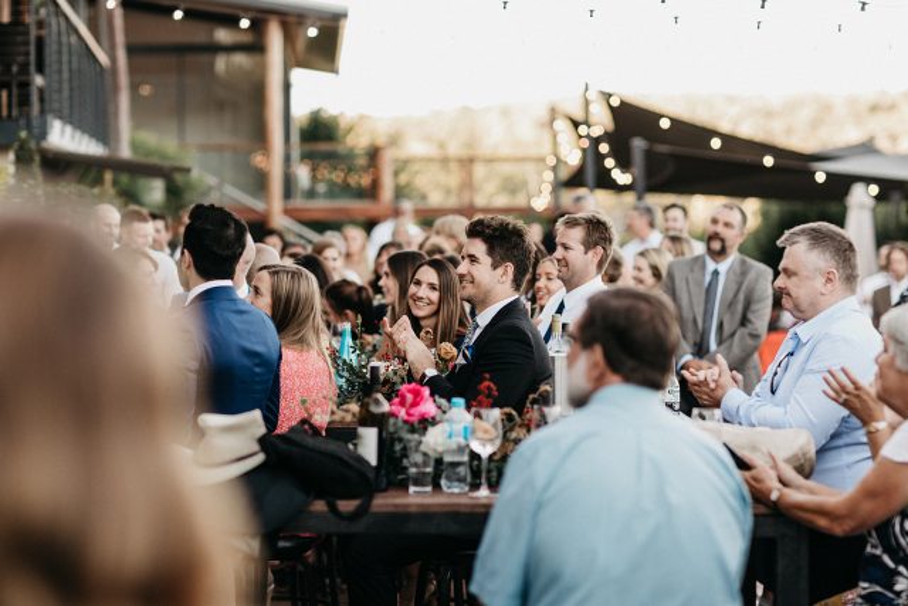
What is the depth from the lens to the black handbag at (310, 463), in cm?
339.8
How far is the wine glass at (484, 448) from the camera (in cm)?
350.8
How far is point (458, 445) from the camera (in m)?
3.535
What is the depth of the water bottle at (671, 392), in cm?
437.1
